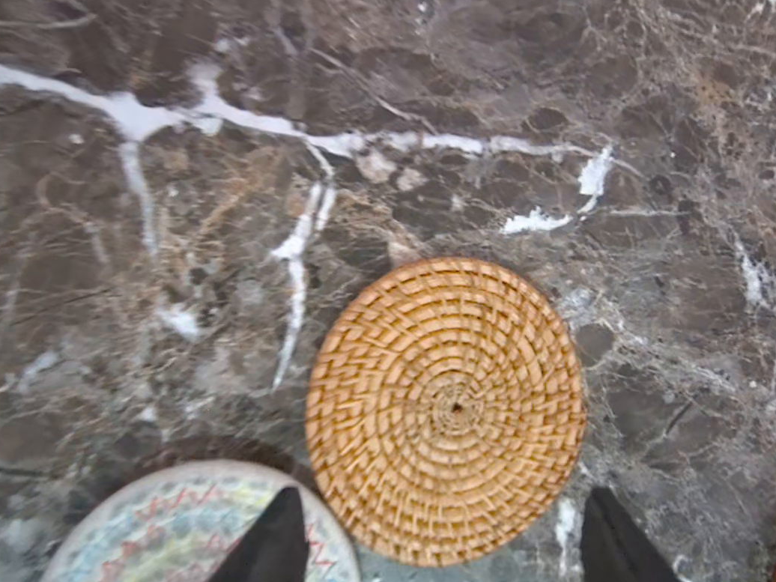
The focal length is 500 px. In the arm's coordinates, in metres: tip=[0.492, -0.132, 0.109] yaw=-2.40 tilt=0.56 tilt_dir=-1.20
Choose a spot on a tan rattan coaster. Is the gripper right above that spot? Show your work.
Tan rattan coaster: at (446, 384)
Where the gripper would land: (386, 390)
Offset right in the picture ≈ 0.023 m
Offset up in the picture ≈ 0.001 m
Picture right, in the arm's axes = (cos(yaw), sin(yaw)) = (cos(-2.40), sin(-2.40)) = (-0.737, -0.675)
Picture up, in the arm's axes = (-sin(yaw), cos(yaw)) = (0.675, -0.737)
Move = offset right · picture right + offset up · picture up = 0.023 · (-0.737, -0.675) + 0.001 · (0.675, -0.737) = (-0.016, -0.016) m
Goal = tip + move = (0.492, -0.132) + (-0.016, -0.016) = (0.476, -0.148) m
Distance to move = √((-0.016)² + (-0.016)²) = 0.023 m
Lined up (within 0.02 m)? 0.023 ≥ 0.02, so no
